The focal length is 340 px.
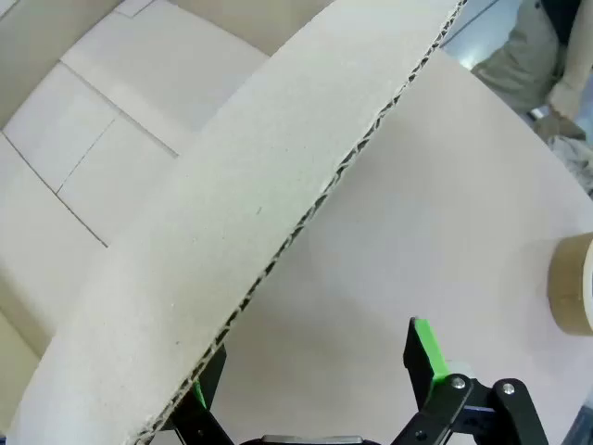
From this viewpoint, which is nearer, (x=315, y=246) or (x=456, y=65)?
(x=315, y=246)

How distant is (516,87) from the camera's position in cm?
73.1

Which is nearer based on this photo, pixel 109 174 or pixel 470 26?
pixel 109 174

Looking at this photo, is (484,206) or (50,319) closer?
(50,319)

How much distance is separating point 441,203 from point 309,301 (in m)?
0.143

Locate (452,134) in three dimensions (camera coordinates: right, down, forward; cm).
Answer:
(14.8, -9.1, 28.8)

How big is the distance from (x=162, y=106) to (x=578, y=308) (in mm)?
428

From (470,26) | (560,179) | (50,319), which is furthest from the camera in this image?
(470,26)

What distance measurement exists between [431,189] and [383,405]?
188 millimetres

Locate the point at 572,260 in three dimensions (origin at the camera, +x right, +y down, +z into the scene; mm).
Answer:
(274, 30, 252)

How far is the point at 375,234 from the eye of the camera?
264mm

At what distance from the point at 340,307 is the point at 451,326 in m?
0.102

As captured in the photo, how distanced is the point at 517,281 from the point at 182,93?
35.5 centimetres

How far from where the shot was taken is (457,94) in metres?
0.296

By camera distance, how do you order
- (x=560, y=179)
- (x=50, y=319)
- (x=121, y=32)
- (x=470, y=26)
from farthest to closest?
(x=470, y=26) → (x=560, y=179) → (x=121, y=32) → (x=50, y=319)

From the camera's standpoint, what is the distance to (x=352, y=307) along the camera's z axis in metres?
0.252

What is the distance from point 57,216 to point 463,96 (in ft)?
1.316

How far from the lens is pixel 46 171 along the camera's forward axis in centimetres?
23.8

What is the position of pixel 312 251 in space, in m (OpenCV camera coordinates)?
(0.012, 0.016, 0.256)

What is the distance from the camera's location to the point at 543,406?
0.256 m

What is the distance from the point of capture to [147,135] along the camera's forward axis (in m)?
0.254

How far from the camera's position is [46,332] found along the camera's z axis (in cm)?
21.8

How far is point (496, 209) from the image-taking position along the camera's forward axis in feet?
0.922
